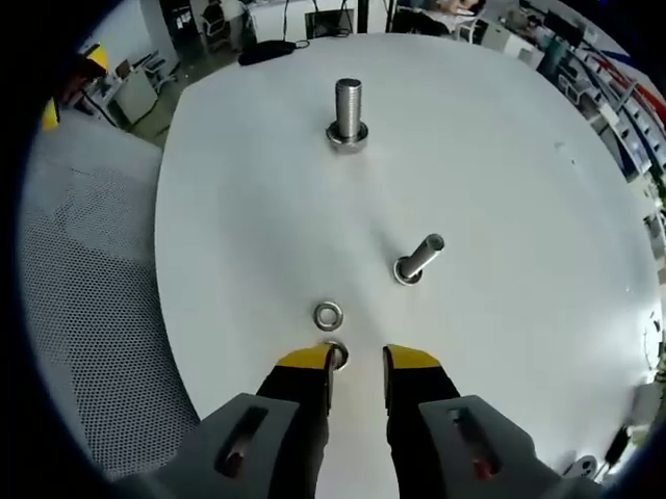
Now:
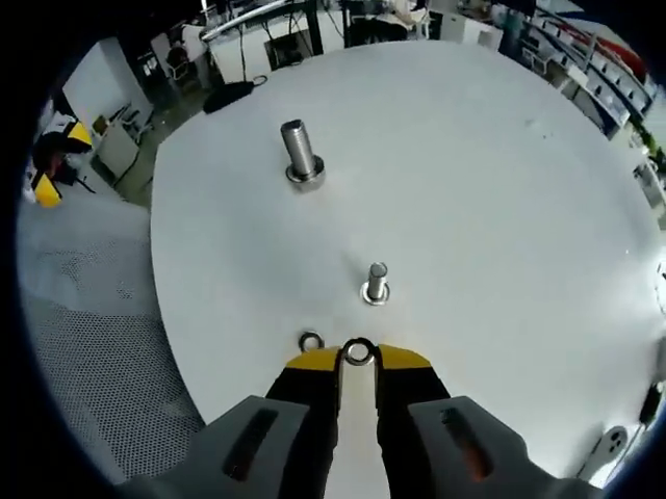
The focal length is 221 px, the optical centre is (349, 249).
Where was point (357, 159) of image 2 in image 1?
[400, 136]
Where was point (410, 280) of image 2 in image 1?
[440, 267]
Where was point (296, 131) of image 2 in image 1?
[351, 89]
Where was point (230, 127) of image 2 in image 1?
[266, 81]
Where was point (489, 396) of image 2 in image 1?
[491, 399]
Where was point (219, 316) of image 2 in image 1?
[223, 272]
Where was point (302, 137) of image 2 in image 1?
[355, 97]
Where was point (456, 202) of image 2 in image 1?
[490, 201]
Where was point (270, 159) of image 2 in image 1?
[306, 119]
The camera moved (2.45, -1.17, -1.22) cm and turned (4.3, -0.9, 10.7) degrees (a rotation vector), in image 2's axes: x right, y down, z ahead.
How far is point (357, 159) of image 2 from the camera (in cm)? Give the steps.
Same point in image 1: (400, 136)
Lens distortion: too large to triangulate
Depth ≈ 20.8 cm
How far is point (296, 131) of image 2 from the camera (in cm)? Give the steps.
Same point in image 1: (351, 89)
Lens distortion: too large to triangulate
Depth ≈ 14.3 cm
